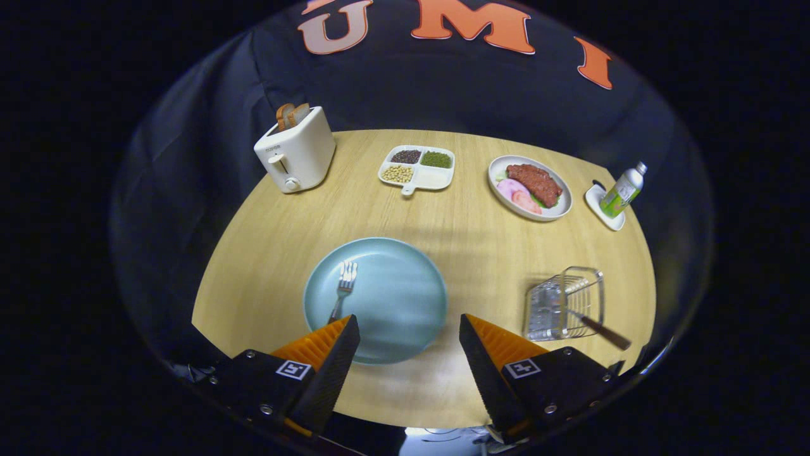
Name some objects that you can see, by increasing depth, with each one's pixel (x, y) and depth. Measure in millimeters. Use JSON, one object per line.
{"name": "metal wire basket", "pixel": [580, 289], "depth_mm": 217}
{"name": "light blue plate", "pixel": [398, 299], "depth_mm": 278}
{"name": "silver fork", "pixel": [347, 275], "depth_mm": 298}
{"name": "bread slice", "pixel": [281, 114], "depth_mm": 306}
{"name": "bread slice", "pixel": [294, 118], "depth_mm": 307}
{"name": "white toaster", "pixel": [299, 158], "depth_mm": 337}
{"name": "brown meat", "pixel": [538, 181], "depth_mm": 371}
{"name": "white divided dish", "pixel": [429, 178], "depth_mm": 406}
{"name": "white divided dish", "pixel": [497, 169], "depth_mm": 414}

